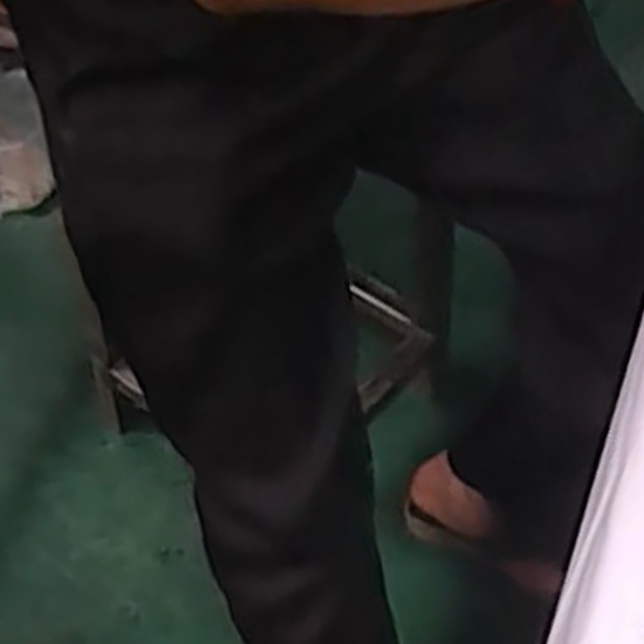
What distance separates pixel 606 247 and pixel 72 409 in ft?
2.477

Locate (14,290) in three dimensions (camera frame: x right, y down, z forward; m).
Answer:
(-0.422, -0.043, 1.529)

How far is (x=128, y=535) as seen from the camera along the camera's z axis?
1.309 meters

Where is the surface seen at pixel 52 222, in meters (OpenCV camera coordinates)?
(-0.380, -0.139, 1.582)

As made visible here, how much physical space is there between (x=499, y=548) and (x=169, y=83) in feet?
2.105

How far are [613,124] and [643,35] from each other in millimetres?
62

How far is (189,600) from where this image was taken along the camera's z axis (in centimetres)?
128.7

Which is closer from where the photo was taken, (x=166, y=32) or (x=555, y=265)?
(x=166, y=32)

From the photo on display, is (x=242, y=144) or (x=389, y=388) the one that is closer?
(x=242, y=144)

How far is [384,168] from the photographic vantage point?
758 mm

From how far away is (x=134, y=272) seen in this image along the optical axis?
0.762 m

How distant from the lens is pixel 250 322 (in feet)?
2.572

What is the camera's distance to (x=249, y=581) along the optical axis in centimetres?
88.3

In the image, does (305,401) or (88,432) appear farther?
(88,432)

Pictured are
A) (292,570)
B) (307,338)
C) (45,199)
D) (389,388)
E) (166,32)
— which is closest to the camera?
(166,32)

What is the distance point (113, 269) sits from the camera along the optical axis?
2.504 ft

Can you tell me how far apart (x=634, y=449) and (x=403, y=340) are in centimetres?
85.3

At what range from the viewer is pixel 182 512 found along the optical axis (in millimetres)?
1306

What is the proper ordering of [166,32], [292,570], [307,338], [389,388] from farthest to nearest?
1. [389,388]
2. [292,570]
3. [307,338]
4. [166,32]

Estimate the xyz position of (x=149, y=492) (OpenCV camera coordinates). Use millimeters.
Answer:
(-205, 203, 1315)

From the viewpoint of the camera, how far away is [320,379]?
0.809 metres

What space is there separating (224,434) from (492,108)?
11.76 inches

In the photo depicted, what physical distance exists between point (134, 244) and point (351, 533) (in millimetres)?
289
